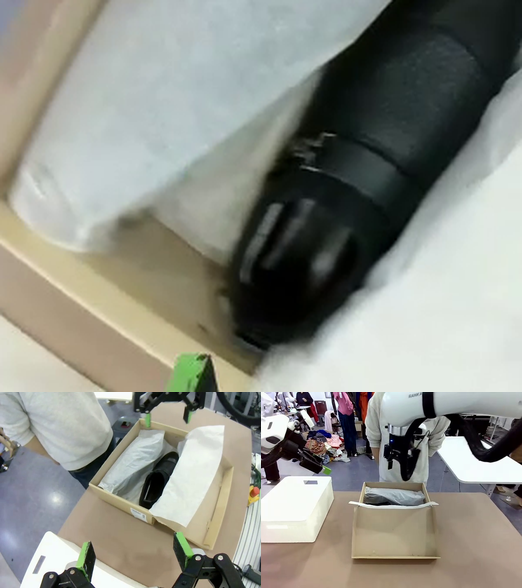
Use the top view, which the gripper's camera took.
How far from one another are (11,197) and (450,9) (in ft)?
0.83

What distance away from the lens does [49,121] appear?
1.053ft

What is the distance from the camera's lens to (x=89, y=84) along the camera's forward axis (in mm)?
302

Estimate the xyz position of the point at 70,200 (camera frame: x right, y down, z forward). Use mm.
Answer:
(-101, 3, 325)

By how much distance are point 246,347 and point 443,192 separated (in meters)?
0.13

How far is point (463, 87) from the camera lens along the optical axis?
258 millimetres

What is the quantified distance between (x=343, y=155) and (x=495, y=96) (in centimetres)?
7.3

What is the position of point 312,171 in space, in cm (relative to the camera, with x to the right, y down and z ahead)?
(2.2, -1.1, 28.0)

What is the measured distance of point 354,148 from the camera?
274mm

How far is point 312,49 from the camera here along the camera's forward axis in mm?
274

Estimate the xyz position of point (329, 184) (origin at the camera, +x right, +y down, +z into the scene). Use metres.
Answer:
(0.030, -0.005, 0.277)

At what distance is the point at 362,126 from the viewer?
0.891ft

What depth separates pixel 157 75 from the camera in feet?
0.95

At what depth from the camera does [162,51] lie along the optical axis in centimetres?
28.4

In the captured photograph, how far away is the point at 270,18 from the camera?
27.0 cm
